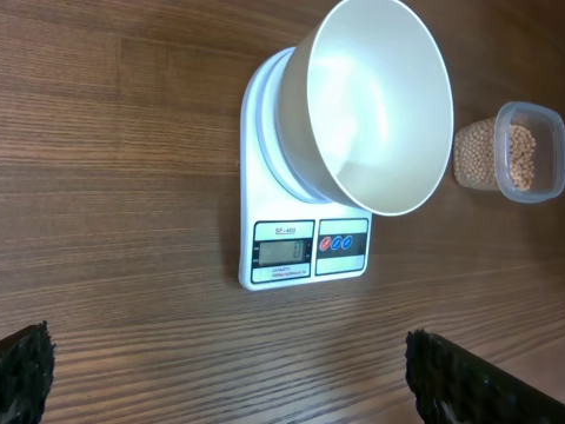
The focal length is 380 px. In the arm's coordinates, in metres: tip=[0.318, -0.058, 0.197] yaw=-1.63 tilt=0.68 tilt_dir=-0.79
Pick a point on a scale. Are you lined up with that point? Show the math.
Scale: at (304, 233)
Spot straight below the gripper: (100, 265)
Error right in the image ≈ 0.175 m
Error up in the image ≈ 0.024 m
Image right, in the arm's axes = (cos(yaw), sin(yaw)) = (cos(-1.63), sin(-1.63)) = (-0.059, -0.998)
Image up, in the arm's axes = (-sin(yaw), cos(yaw)) = (0.998, -0.059)
Move = error right × image right + error up × image up = 0.175 × (-0.059, -0.998) + 0.024 × (0.998, -0.059) = (0.014, -0.176) m
Goal = tip + move = (0.318, -0.058) + (0.014, -0.176) = (0.332, -0.234) m
Length of the move = √(0.014² + (-0.176)²) = 0.177 m
Lined up (within 0.02 m)? 0.177 ≥ 0.02, so no
